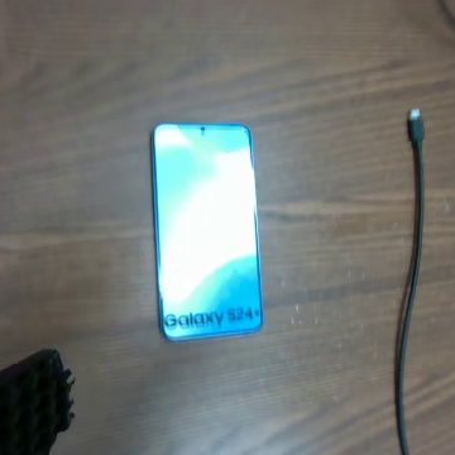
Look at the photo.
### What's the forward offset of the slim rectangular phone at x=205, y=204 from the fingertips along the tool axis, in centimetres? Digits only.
21.1

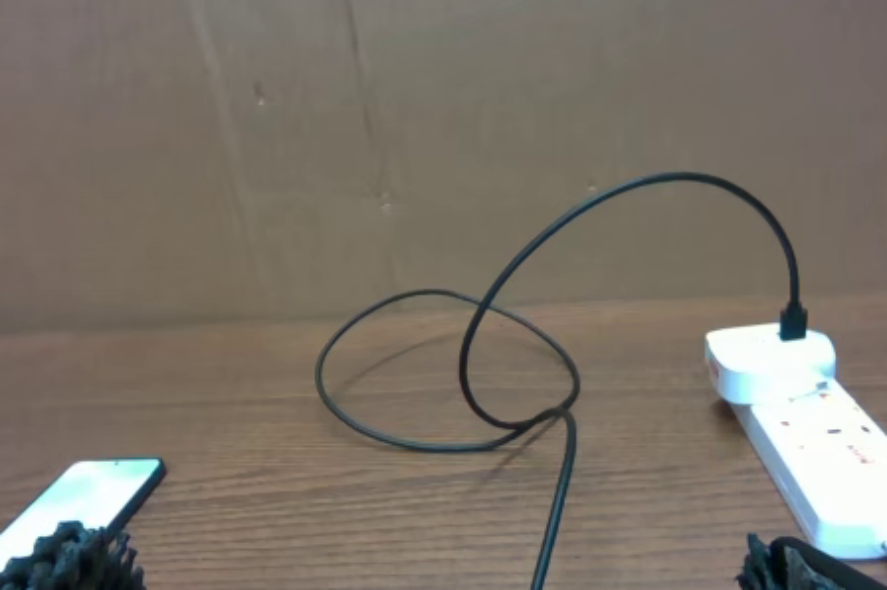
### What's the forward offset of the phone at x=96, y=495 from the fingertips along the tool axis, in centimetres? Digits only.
26.4

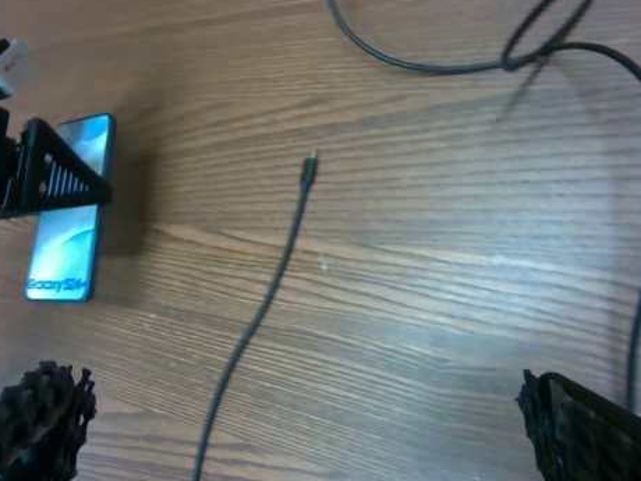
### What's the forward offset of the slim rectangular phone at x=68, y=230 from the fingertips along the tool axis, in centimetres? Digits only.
25.9

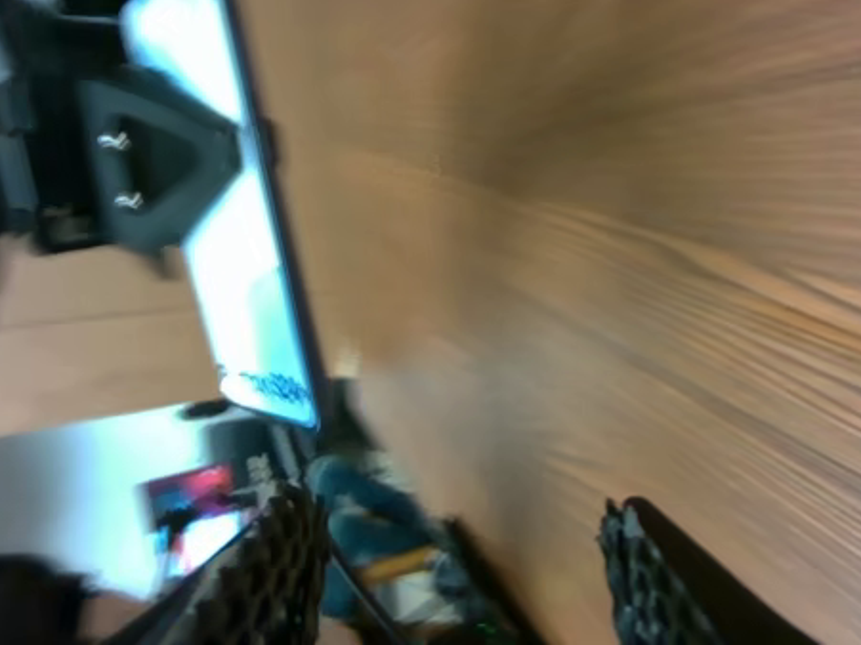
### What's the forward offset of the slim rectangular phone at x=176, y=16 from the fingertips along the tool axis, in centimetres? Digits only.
13.4

